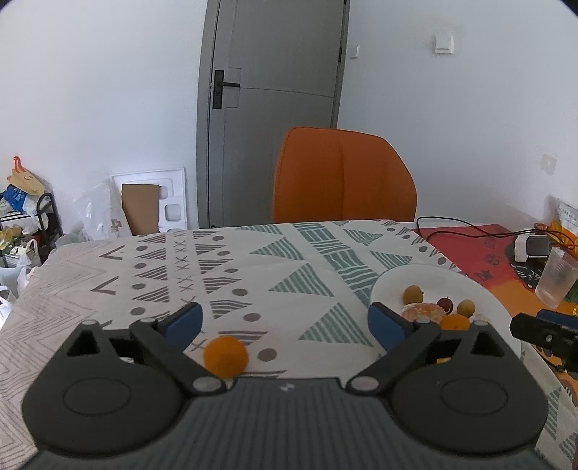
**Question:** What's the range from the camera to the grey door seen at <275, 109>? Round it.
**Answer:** 58 inches.

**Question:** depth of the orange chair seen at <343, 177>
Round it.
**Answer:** 31 inches.

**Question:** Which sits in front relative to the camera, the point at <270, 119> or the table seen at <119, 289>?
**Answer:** The table seen at <119, 289>.

